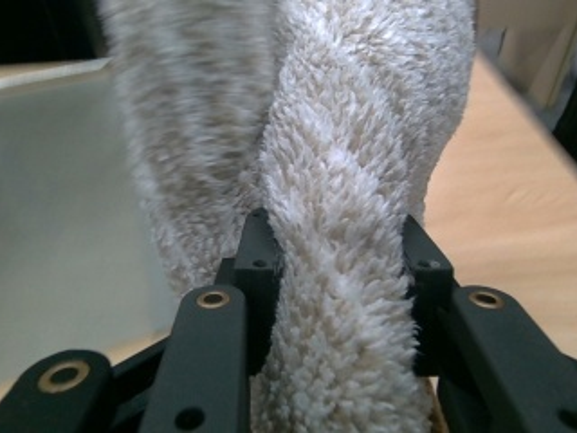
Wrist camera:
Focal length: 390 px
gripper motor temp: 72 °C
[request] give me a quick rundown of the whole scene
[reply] A black two-finger gripper has a fluffy off-white cloth pinched between its fingers, and the cloth fills the middle of the view. Behind it there's a light wood surface on the right and a flat grey-green area on the left. The background is blurry, with dark areas near the top left and right edge.
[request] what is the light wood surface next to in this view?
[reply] The light wood surface is next to a flat grey-green area, which is on its left.
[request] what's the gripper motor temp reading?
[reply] 72 °C
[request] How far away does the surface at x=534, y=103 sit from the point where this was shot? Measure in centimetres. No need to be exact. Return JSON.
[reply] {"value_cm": 170}
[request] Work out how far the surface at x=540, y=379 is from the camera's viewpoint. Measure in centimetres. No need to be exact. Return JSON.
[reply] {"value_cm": 5}
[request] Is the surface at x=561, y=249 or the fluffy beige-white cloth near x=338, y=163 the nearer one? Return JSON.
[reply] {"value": "fluffy beige-white cloth near x=338, y=163"}
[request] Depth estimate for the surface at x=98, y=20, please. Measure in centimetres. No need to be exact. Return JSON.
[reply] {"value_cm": 140}
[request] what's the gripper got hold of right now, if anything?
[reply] It's holding a fluffy off-white cloth between its two black fingers.
